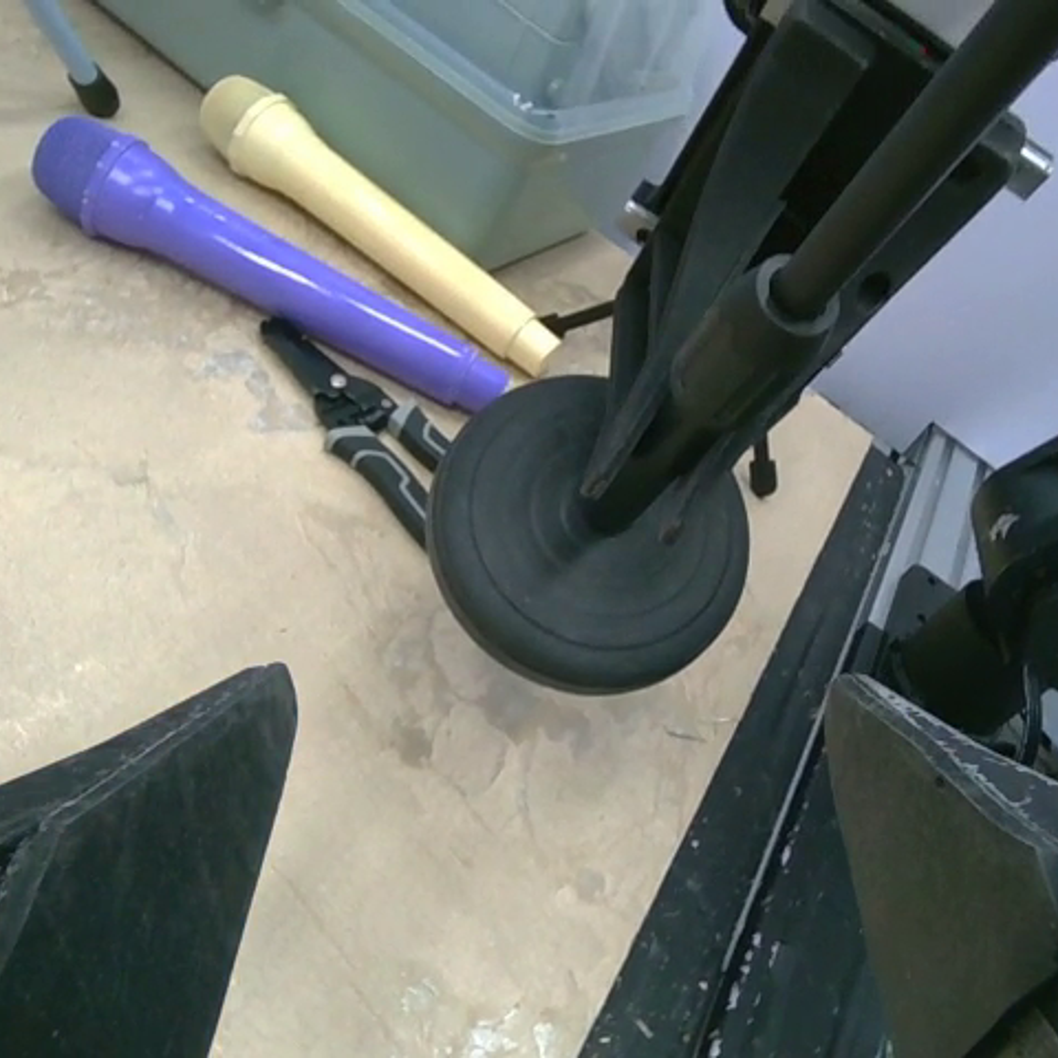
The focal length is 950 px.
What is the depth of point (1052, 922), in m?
0.074
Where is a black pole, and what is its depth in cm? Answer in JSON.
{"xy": [999, 42], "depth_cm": 12.9}
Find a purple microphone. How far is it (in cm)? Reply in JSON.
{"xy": [109, 181], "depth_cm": 42.1}
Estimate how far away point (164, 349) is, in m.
0.421
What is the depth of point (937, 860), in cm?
9.9
